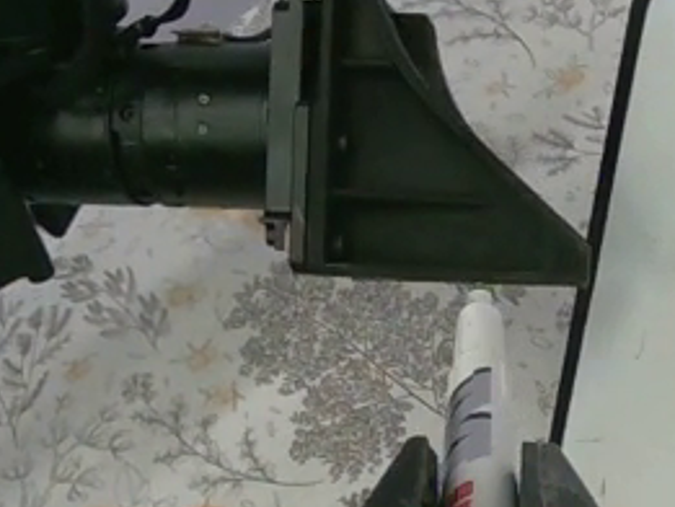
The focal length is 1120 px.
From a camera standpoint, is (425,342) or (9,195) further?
(425,342)

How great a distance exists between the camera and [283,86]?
33.8 cm

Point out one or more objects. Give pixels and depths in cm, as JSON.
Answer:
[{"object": "white marker", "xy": [474, 376], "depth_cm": 16.4}]

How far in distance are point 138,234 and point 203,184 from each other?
0.27m

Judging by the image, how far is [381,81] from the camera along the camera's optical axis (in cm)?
33.2

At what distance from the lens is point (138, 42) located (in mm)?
376

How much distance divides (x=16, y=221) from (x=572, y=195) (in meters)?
0.27

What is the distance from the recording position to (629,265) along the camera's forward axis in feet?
1.18

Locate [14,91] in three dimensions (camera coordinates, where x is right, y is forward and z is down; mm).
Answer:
(-97, 362, -49)

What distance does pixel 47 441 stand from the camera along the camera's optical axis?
0.56m

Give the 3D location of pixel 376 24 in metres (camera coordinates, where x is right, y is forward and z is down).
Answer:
(0.012, 0.332, -0.066)

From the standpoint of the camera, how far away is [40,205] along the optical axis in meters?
0.40

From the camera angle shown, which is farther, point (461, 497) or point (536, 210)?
point (536, 210)

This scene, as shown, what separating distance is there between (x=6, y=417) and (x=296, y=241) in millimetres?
306

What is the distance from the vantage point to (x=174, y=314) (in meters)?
0.58

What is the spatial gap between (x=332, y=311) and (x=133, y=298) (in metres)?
0.12

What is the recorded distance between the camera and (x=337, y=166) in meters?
0.33
